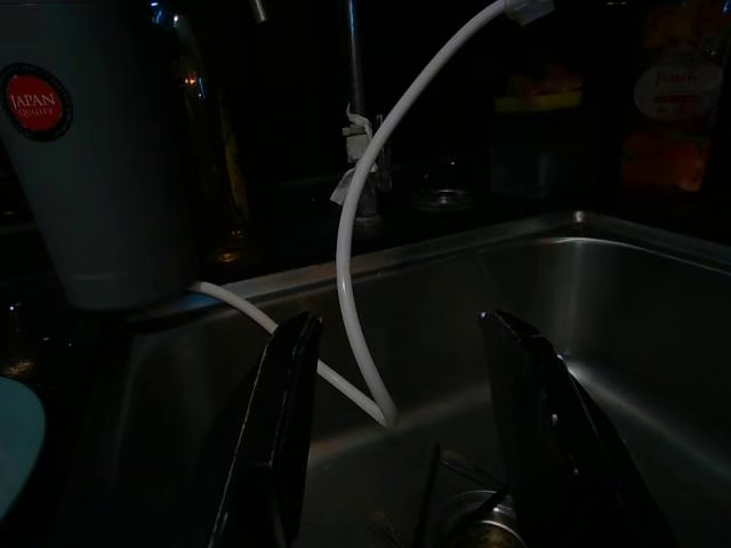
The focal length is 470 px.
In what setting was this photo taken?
At a metal sink in dim light
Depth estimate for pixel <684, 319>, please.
approx. 0.445 m
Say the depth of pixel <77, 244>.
approx. 0.341 m
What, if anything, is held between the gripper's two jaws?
The gripper does not appear to be holding anything, as its jaws are open.
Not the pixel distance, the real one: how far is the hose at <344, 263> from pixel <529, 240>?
approx. 0.270 m
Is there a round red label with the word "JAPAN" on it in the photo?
Yes, there is a round red label bearing the word "JAPAN".
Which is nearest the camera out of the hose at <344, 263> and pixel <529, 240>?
the hose at <344, 263>
